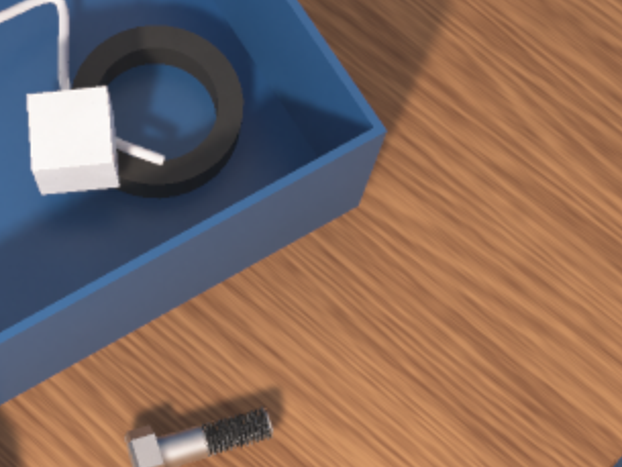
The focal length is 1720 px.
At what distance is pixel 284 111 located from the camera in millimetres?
1086

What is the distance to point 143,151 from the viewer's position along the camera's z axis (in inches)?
40.62

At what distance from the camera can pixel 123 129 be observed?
1.070 m

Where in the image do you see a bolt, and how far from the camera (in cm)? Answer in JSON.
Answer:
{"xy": [192, 445], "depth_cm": 98.7}

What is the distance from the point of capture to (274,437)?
3.343 ft

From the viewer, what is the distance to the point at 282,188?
0.943 m

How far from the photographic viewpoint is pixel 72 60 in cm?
108.2

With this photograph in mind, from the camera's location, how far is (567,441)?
103.8cm
